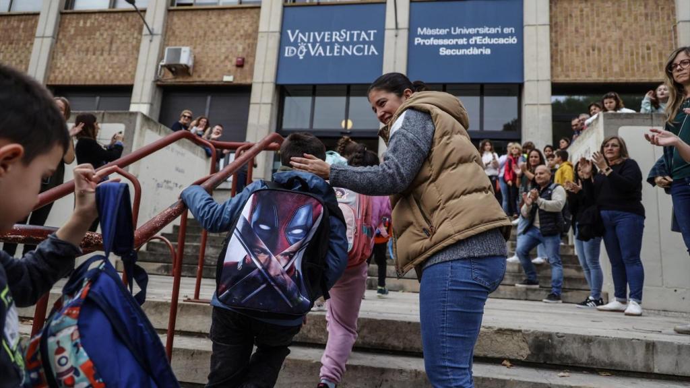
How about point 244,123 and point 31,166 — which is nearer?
point 31,166

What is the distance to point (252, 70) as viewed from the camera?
12.8m

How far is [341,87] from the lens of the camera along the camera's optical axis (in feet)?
41.6

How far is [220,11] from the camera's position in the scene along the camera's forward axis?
43.5 ft

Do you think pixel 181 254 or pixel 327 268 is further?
pixel 181 254

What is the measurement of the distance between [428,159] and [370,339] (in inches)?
67.5

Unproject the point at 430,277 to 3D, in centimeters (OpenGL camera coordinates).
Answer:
(33, -32, -174)

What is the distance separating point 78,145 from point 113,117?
7.63ft

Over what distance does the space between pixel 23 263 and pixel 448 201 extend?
138 cm

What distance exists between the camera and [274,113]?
41.5 ft

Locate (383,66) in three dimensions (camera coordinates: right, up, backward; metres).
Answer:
(1.03, 3.40, -12.05)

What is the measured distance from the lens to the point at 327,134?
12.6 metres

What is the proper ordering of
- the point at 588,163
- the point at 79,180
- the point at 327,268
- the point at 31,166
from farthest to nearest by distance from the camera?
the point at 588,163 > the point at 327,268 > the point at 79,180 > the point at 31,166

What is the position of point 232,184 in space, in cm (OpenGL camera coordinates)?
(-106, 9, -426)

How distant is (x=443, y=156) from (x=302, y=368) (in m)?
1.69

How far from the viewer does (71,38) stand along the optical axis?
13586mm

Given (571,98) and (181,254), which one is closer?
(181,254)

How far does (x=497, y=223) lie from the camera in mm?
1730

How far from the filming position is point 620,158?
16.0 feet

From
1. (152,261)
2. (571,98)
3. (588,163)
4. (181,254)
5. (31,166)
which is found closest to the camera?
(31,166)

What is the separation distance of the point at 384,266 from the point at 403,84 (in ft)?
11.2

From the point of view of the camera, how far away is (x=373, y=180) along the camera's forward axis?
1.80m

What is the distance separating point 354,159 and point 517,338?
183cm
